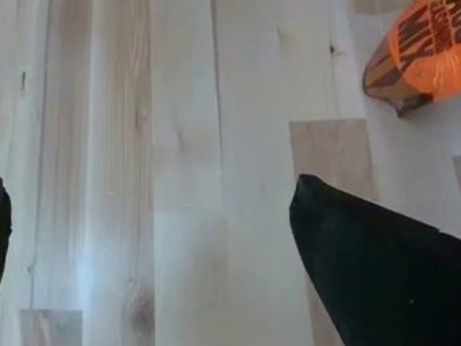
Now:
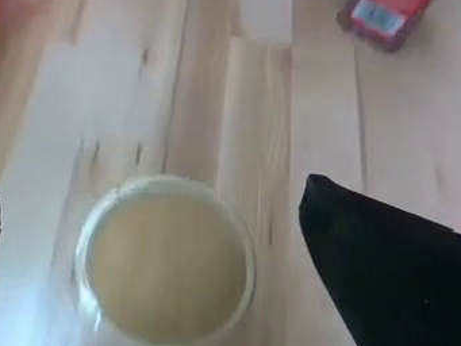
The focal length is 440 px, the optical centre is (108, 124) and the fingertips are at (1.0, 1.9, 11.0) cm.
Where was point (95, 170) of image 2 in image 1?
out of view
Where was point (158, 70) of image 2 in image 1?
[34, 3]
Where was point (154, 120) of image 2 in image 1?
[34, 49]
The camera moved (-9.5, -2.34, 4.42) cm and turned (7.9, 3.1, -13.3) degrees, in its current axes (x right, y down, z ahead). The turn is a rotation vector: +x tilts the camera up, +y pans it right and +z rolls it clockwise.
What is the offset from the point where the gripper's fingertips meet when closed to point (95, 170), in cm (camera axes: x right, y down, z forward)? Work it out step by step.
Match in image 1: out of view, so can't triangulate
Depth by eye ≈ 27.4 cm
Right of the camera = (x - centre x) · depth / focal length = (95 - 108) · 27.4 / 440 = -0.8 cm
Down from the camera = (y - centre y) · depth / focal length = (170 - 124) · 27.4 / 440 = 2.9 cm
Offset = (right, down, depth) - fingertips = (-0.8, 2.9, 27.4) - (1.0, 1.9, 11.0) = (-1.8, 1.0, 16.4) cm
Between the fingers? no
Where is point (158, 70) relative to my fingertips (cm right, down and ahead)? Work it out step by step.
Match in image 1: (34, 3)
Lens distortion: small
Corrected for the turn = (34, 3) rotated by (-7.9, -3.1, 13.3) degrees = (34, 49)
Disparity in x = 34 - 158 = -124 px
Pixels from centre = 34 - 108 = -74 px
Depth = (focal length · move right - pixels from centre · move ahead) / disparity = (440 · (-9.5) - (-74) · 4.42) / (-124) = (-4180 - (-327.08)) / (-124) = -3852.92 / (-124) = 31.1 cm
Right of the camera = (x - centre x) · depth / focal length = (158 - 108) · 31.1 / 440 = 3.5 cm
Down from the camera = (y - centre y) · depth / focal length = (70 - 124) · 31.1 / 440 = -3.8 cm
Offset = (right, down, depth) - fingertips = (3.5, -3.8, 31.1) - (1.0, 1.9, 11.0) = (2.5, -5.7, 20.1) cm
Between the fingers? no
